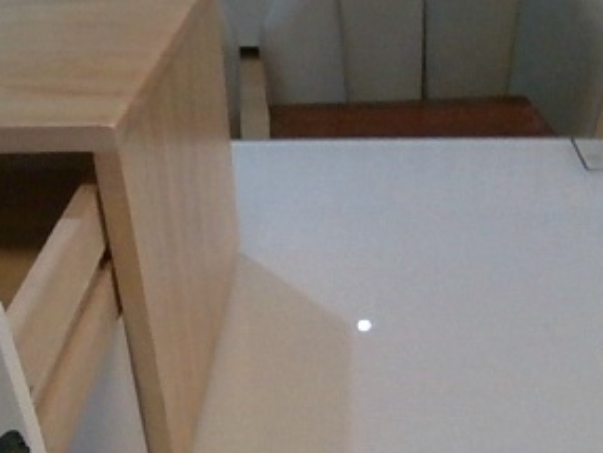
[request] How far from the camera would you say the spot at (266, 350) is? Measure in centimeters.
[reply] 56.7 cm
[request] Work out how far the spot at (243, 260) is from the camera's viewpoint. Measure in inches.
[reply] 26.5 in
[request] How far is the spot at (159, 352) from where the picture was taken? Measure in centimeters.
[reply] 39.9 cm
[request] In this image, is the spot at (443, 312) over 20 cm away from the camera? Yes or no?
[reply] Yes
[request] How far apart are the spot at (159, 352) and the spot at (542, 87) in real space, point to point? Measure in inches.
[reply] 35.3 in
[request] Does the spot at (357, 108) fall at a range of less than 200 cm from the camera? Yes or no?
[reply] Yes
